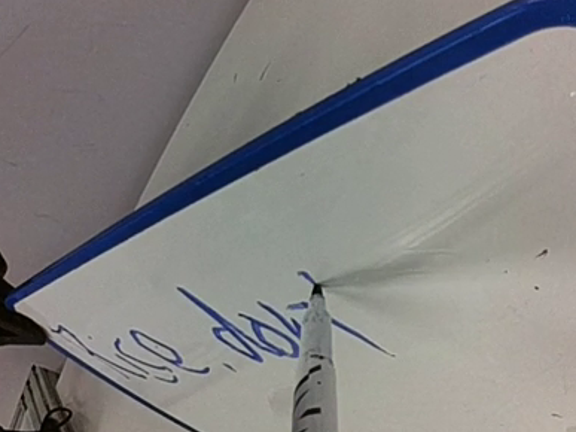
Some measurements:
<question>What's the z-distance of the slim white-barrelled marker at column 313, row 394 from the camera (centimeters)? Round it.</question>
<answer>About 11 cm.</answer>
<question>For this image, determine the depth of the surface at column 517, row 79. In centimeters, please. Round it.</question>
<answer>About 8 cm.</answer>
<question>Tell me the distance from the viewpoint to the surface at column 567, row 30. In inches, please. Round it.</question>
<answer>About 3 in.</answer>
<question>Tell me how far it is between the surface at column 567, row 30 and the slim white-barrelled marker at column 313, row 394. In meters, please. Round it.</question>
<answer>About 0.09 m.</answer>
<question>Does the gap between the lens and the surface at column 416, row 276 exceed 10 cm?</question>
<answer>Yes.</answer>
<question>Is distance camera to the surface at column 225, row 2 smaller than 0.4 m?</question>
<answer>No.</answer>
